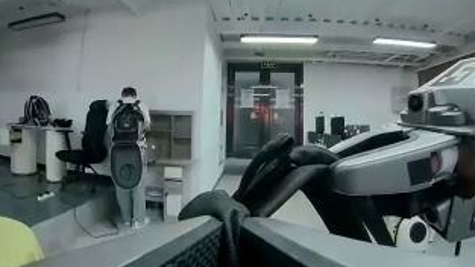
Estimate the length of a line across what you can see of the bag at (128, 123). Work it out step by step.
Real size ≈ 40.0 cm
Opposite edges: (128, 103), (128, 143)
Size in the image = 143 - 103 = 40 px
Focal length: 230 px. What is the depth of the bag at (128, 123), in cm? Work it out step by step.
Depth = focal length × real size / size in the image = 230 × 40.0 / 40 = 230.0 cm
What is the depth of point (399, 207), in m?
0.169
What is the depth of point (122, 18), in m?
3.030
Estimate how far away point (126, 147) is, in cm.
216.0
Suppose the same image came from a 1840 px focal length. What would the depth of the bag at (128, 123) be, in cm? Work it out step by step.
Depth = focal length × real size / size in the image = 1840 × 40.0 / 40 = 1840.0 cm
